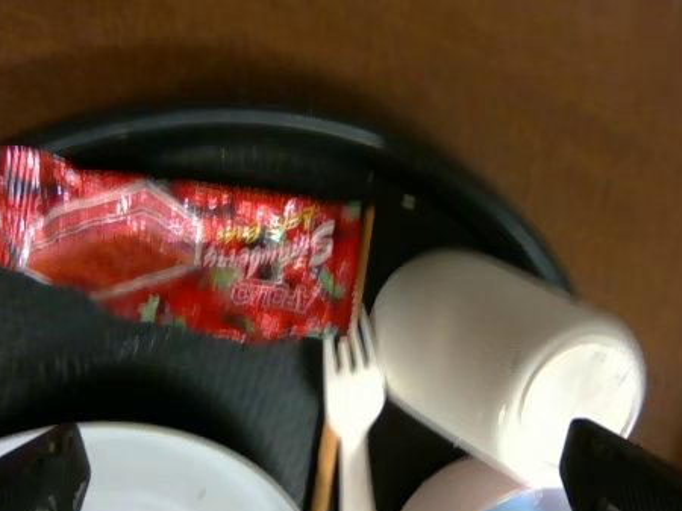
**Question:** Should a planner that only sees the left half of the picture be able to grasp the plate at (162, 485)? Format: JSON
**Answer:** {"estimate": "yes"}

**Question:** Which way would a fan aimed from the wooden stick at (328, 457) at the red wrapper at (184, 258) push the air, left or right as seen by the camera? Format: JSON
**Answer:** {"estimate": "left"}

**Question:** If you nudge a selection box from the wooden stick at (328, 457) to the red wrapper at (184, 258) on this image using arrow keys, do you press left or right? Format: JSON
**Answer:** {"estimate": "left"}

